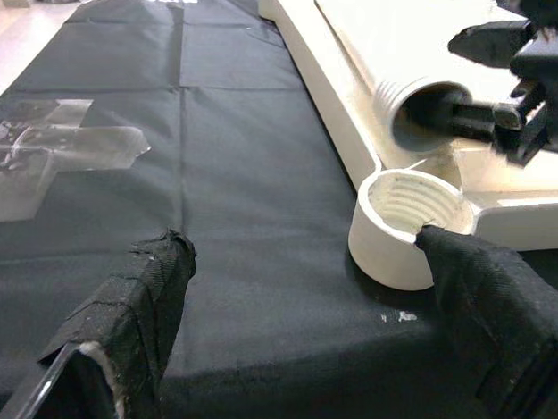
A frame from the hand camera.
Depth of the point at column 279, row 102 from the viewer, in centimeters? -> Roughly 35.5 centimeters from the viewpoint.
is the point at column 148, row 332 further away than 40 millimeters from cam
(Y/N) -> Y.
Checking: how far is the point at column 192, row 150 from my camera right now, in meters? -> 0.281 meters from the camera.
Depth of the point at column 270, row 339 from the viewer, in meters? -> Looks like 0.168 meters.
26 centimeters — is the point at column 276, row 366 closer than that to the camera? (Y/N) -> Y.
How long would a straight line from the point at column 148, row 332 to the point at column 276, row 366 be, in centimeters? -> Approximately 10.3 centimeters.
